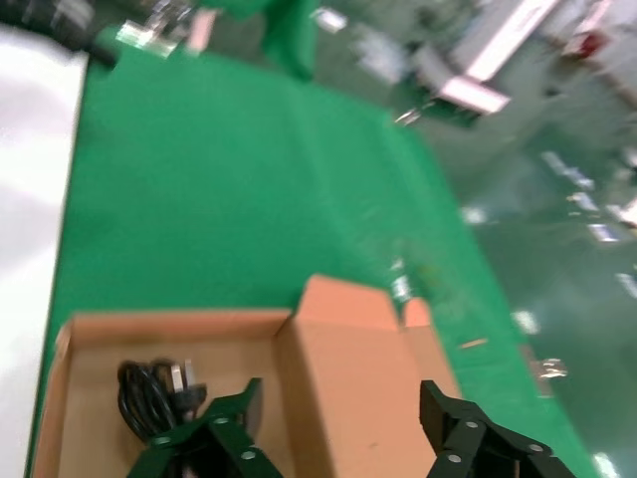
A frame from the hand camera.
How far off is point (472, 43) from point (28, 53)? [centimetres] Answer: roughly 280.1 centimetres
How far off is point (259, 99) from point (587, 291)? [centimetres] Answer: roughly 257.1 centimetres
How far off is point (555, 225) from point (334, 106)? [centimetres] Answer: roughly 261.1 centimetres
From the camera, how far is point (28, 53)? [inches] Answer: roughly 17.0 inches
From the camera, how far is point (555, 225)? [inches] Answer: roughly 107.9 inches
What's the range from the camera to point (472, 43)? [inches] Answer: roughly 102.7 inches
